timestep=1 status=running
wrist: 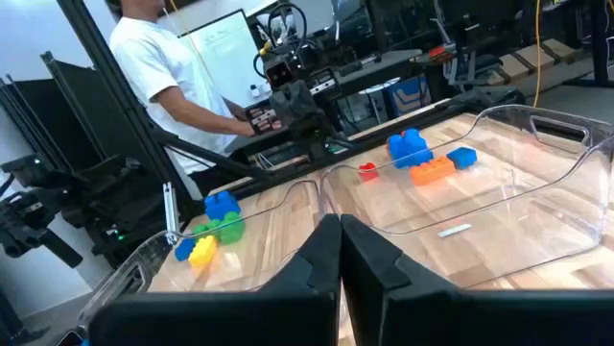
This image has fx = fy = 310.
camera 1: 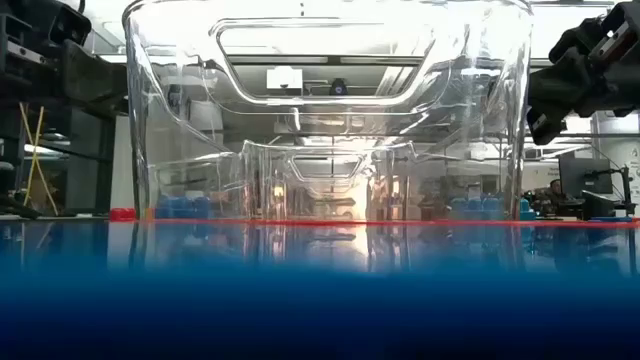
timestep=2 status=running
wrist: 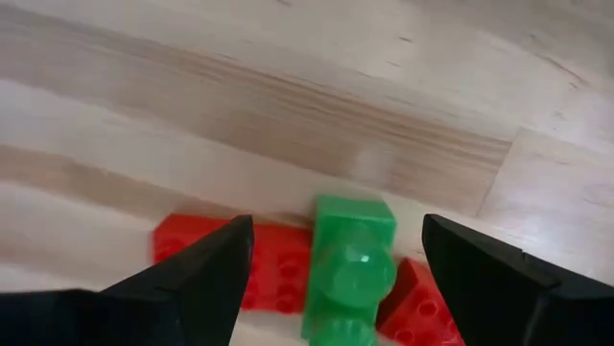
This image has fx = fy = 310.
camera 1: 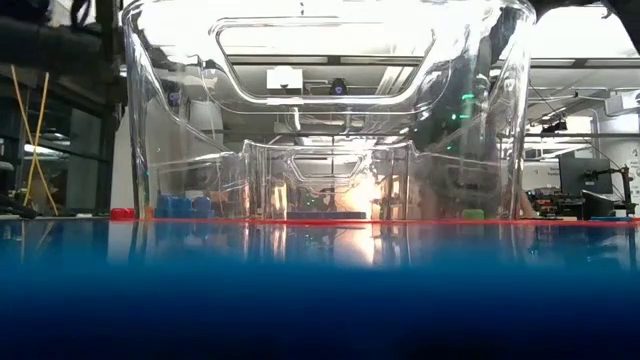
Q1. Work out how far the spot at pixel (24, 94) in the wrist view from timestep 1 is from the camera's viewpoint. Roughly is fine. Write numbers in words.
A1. fifty-eight inches

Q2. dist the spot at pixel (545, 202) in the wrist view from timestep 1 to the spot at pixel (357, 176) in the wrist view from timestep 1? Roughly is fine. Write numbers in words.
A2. thirteen inches

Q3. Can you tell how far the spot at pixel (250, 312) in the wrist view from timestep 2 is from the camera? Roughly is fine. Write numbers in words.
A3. six inches

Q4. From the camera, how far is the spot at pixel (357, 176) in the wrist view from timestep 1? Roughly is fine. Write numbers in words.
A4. twenty-five inches

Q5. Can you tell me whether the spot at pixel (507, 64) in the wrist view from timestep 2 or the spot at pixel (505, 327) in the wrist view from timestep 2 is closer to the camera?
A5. the spot at pixel (505, 327) in the wrist view from timestep 2

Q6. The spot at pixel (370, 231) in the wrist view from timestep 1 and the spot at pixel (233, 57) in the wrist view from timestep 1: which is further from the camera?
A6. the spot at pixel (233, 57) in the wrist view from timestep 1

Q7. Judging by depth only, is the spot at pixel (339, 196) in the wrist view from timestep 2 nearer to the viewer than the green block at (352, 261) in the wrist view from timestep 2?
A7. no

